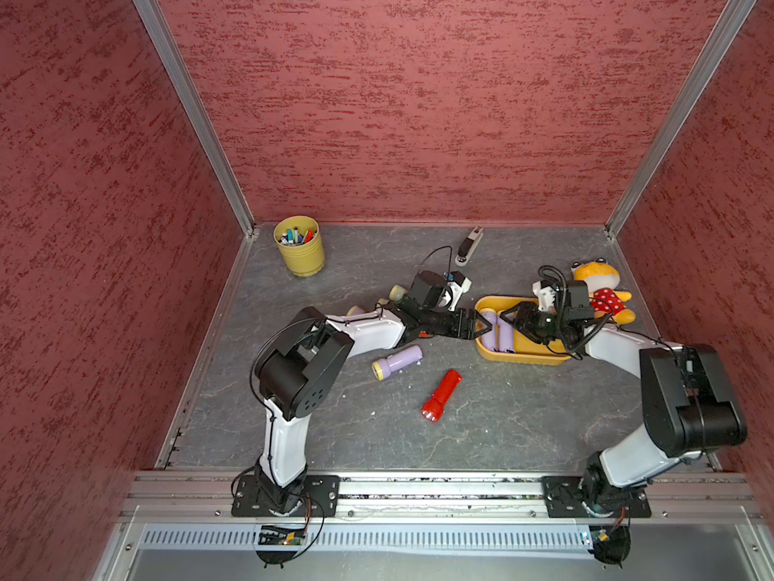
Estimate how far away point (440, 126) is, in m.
0.99
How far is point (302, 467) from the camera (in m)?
0.66
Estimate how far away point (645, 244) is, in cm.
111.3
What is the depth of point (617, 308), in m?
0.98
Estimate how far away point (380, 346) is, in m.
0.67
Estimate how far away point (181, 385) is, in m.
0.93
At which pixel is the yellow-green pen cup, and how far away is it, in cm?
(298, 237), 106.5 cm
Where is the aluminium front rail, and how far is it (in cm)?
(705, 500), 76.9 cm
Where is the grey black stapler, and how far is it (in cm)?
(465, 249), 111.5 cm
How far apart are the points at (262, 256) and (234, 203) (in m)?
0.19
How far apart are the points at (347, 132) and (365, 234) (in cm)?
32.6
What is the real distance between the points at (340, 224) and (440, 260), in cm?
35.3
